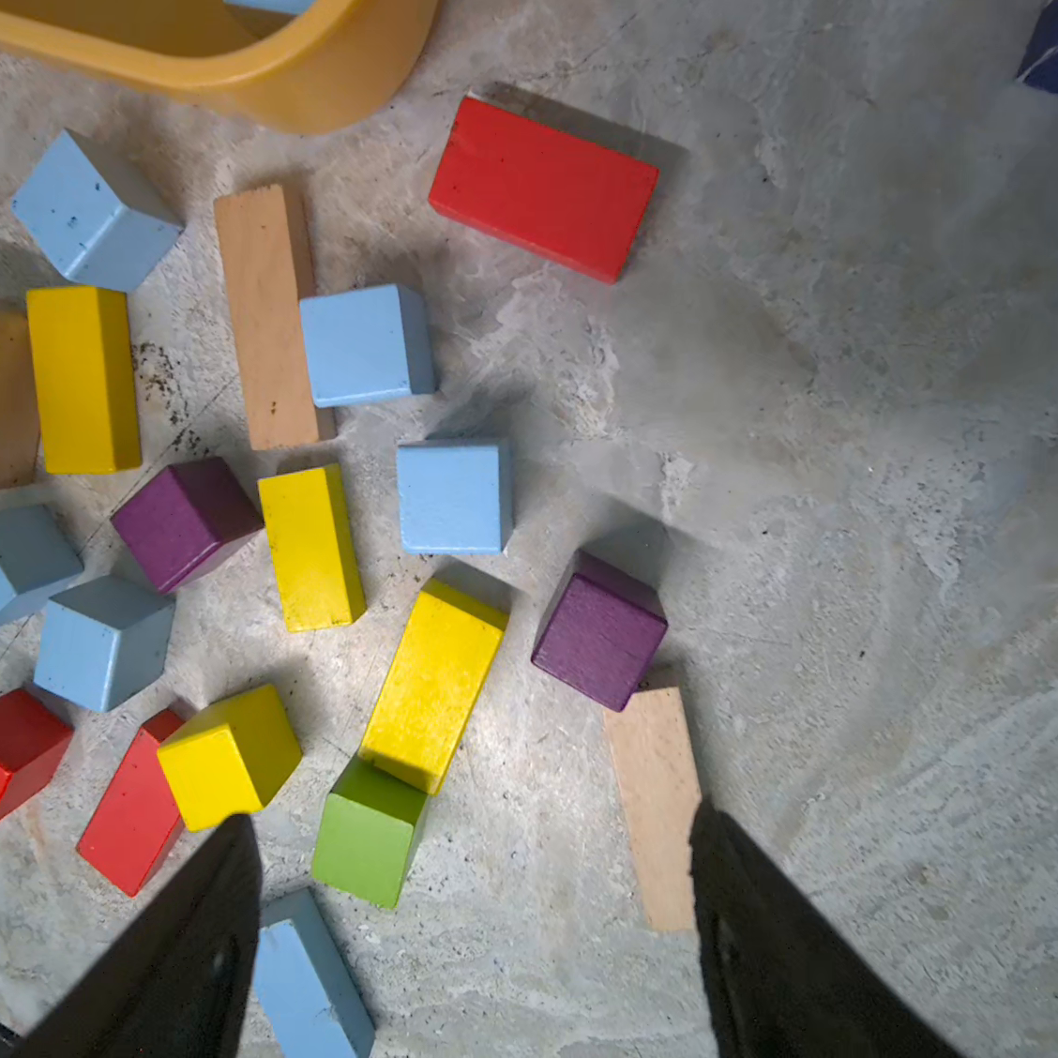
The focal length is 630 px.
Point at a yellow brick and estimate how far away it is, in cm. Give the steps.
Pixel: (80, 333)
Endpoints: (36, 385), (132, 376)
Size in pixels = √((132 - 36)² + (385 - 376)²) = 96 px
Real size ≈ 3.2 cm
Depth = focal length · real size / size in pixels = 630 · 3.2 / 96 = 21.0 cm
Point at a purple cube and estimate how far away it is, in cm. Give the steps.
Pixel: (186, 521)
Endpoints: (156, 475), (217, 566)
Size in pixels = √((217 - 156)² + (566 - 475)²) = 110 px
Real size ≈ 3.2 cm
Depth = focal length · real size / size in pixels = 630 · 3.2 / 110 = 18.3 cm
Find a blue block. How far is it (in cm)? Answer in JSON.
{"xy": [92, 211], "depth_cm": 18.9}
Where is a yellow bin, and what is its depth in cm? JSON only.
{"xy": [111, 5], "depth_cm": 20.7}
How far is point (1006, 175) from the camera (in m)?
0.170
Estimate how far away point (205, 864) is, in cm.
8.2
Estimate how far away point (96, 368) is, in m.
0.213
